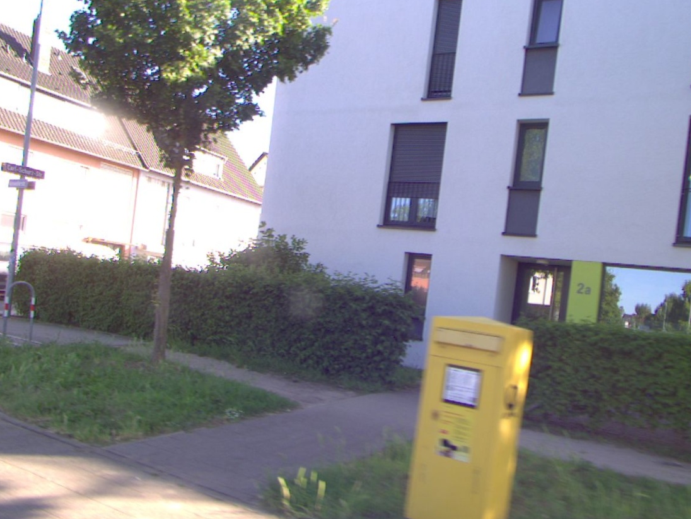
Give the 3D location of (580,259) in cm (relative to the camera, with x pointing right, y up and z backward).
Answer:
(463, 1, -1208)

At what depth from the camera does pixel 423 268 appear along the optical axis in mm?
14098

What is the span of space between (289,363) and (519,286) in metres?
6.28

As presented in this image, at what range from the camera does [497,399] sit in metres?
3.41

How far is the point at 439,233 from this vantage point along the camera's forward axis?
13722 millimetres

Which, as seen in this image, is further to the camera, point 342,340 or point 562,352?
point 342,340

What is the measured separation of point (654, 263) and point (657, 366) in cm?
473

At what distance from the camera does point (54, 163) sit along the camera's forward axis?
103 feet

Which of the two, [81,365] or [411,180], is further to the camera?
[411,180]

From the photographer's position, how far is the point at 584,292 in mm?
11962

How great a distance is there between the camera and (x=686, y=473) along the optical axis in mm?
6090

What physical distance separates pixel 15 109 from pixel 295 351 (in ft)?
84.8

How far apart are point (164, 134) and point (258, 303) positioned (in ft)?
10.7

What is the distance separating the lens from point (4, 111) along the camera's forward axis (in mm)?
29394

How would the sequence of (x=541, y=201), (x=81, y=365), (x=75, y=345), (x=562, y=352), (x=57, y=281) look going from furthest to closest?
(x=57, y=281)
(x=541, y=201)
(x=75, y=345)
(x=81, y=365)
(x=562, y=352)

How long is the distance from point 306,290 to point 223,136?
2905mm

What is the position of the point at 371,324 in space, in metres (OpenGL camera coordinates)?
(0.41, -0.94, -9.34)

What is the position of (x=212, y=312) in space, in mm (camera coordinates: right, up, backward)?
(-2397, -933, -11377)

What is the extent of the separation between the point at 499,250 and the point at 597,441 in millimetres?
6240

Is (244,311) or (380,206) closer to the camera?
(244,311)

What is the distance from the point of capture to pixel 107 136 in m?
34.7

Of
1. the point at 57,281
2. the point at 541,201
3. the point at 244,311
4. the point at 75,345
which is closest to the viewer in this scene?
the point at 75,345

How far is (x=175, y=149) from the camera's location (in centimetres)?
872
